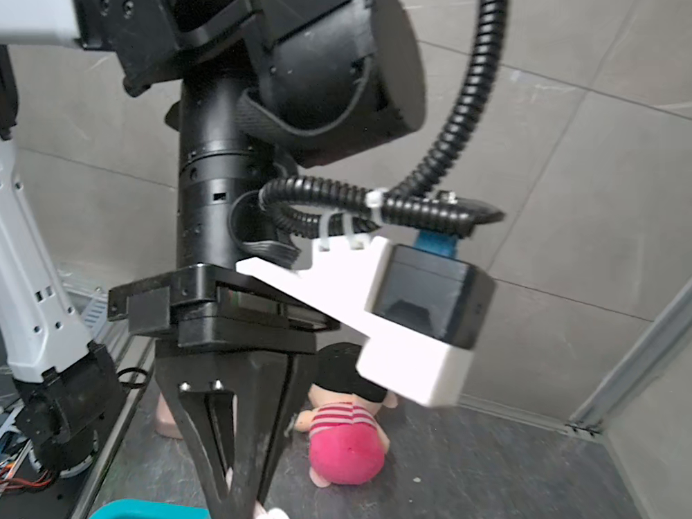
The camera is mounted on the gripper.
Is the spot at 368,443 nearer to the point the photo was taken from than the spot at 115,511? Return a boolean.
Answer: False
Tell me the distance between the camera and the spot at 3,53.
Answer: 323 millimeters.
The spot at 650,55 or the spot at 332,107, farther from camera?
Answer: The spot at 650,55.
